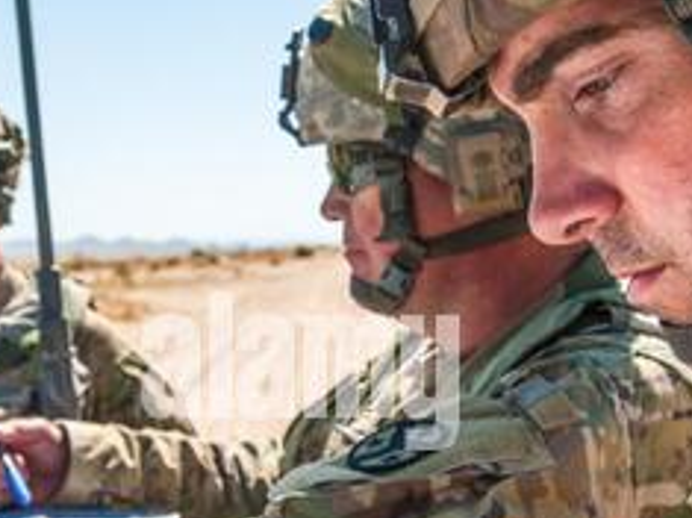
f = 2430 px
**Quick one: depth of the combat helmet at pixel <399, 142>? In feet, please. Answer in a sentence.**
Along the camera's viewing axis, the combat helmet at pixel <399, 142> is 6.2 feet out.

